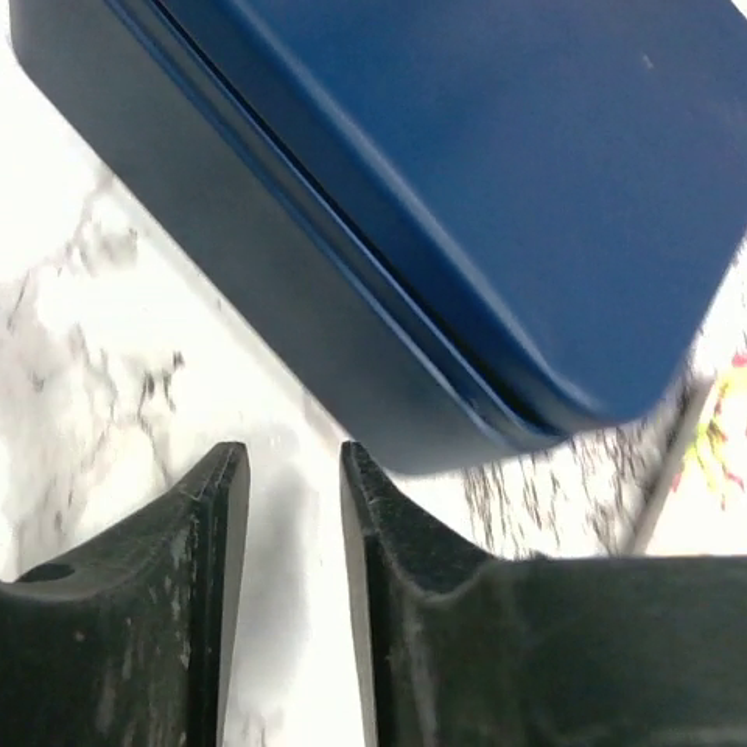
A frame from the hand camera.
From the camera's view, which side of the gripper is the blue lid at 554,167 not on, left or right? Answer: left
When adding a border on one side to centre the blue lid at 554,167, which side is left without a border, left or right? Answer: left
